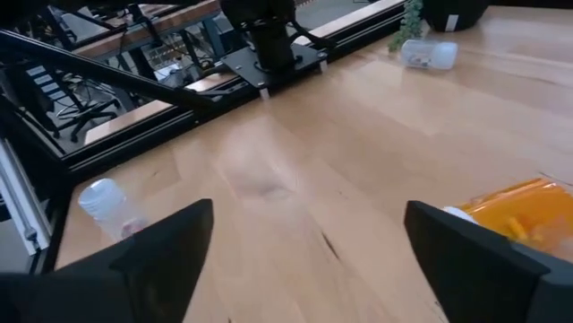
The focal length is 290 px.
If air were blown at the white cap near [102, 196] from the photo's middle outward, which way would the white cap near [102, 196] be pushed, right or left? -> left
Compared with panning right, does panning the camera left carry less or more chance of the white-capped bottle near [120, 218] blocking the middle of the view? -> more
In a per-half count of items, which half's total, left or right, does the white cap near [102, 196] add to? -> left
